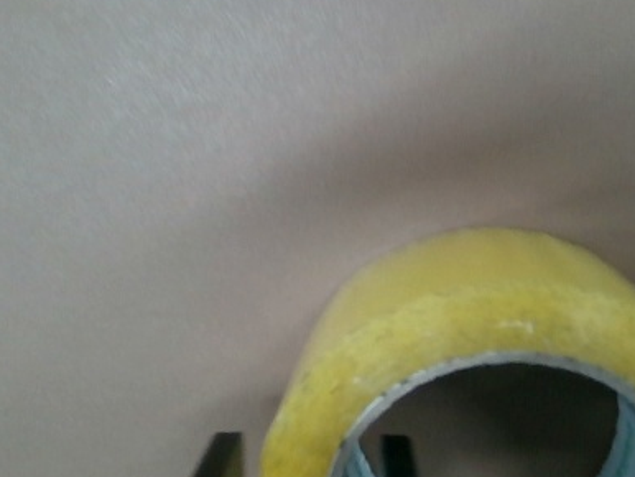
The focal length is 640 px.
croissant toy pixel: Not found.
